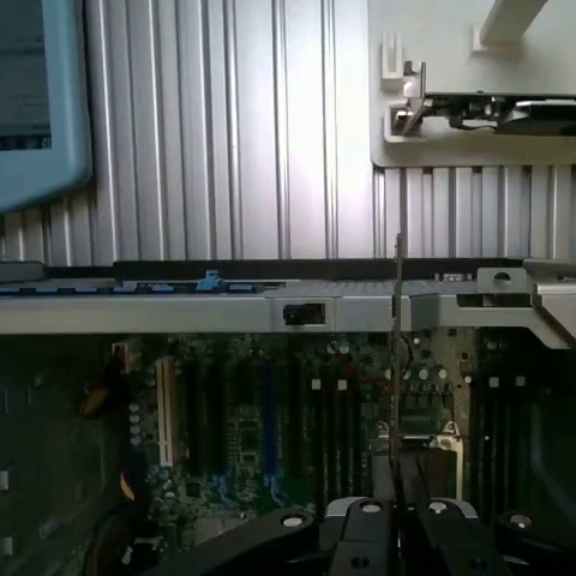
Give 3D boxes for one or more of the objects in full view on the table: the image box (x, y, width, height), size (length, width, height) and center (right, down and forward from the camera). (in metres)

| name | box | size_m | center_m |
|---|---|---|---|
| white plastic holder | [380, 30, 23, 62] | [0.048, 0.015, 0.026] | [0.079, -0.175, 0.356] |

